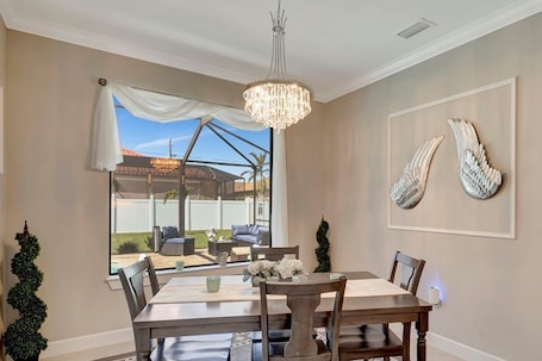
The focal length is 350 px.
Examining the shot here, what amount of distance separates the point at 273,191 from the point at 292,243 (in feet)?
2.52

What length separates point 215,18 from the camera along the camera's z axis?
3104mm

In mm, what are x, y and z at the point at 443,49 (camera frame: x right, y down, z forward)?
(1659, -1245, 3283)

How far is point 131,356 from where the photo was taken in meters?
3.10

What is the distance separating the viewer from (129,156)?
3.92 m

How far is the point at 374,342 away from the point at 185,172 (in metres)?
2.92

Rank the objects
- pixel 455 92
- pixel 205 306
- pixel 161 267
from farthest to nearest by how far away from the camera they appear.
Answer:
pixel 161 267 → pixel 455 92 → pixel 205 306

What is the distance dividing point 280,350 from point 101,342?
2.22 meters

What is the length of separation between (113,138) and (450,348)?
3797mm

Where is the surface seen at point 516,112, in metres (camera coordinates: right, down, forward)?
(1.97, -0.54, 2.67)

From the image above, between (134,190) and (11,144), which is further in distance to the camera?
(134,190)

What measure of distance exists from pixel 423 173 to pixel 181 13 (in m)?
2.64

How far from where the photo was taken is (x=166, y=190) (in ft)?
13.6

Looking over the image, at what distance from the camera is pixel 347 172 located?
454cm

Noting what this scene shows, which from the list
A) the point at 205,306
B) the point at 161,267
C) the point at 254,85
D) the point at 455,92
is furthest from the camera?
the point at 161,267

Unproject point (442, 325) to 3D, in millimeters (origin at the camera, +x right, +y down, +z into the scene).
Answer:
(1660, 1406, 3127)

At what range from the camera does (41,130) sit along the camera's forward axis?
329cm

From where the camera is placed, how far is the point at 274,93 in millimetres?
2567

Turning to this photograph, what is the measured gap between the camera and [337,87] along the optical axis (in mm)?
4656

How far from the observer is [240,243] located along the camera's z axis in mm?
4495

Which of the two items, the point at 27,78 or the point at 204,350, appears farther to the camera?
the point at 27,78

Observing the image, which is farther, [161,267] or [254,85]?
[161,267]

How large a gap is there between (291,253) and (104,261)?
73.0 inches
